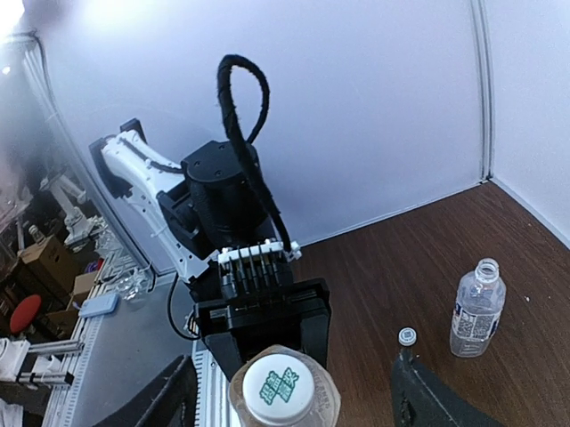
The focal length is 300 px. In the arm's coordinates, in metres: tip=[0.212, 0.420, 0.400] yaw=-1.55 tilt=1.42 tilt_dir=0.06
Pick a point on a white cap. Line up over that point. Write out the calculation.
White cap: at (278, 382)
Spot straight below the gripper: (307, 392)
Error right in the picture ≈ -0.010 m
Error up in the picture ≈ 0.004 m
Picture right, in the arm's axes = (cos(yaw), sin(yaw)) = (cos(-1.55), sin(-1.55)) = (0.021, -1.000)
Picture up, in the arm's axes = (-sin(yaw), cos(yaw)) = (1.000, 0.021)
Move = error right · picture right + error up · picture up = -0.010 · (0.021, -1.000) + 0.004 · (1.000, 0.021) = (0.004, 0.010) m
New position = tip + move = (0.212, 0.420) + (0.004, 0.010) = (0.216, 0.430) m
Length of the move = √(0.004² + 0.010²) = 0.011 m
Lined up to begin with (within 0.02 m)? 0.011 < 0.02, so yes
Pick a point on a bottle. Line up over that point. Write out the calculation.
Bottle: at (482, 291)
Spot straight below the gripper: (307, 392)
Error right in the picture ≈ 0.183 m
Error up in the picture ≈ 0.160 m
Picture right, in the arm's axes = (cos(yaw), sin(yaw)) = (cos(-1.55), sin(-1.55)) = (0.021, -1.000)
Picture up, in the arm's axes = (-sin(yaw), cos(yaw)) = (1.000, 0.021)
Move = error right · picture right + error up · picture up = 0.183 · (0.021, -1.000) + 0.160 · (1.000, 0.021) = (0.164, -0.180) m
New position = tip + move = (0.212, 0.420) + (0.164, -0.180) = (0.376, 0.240) m
Length of the move = √(0.164² + (-0.180)²) = 0.244 m
Lined up to begin with (within 0.02 m)? 0.244 ≥ 0.02, so no
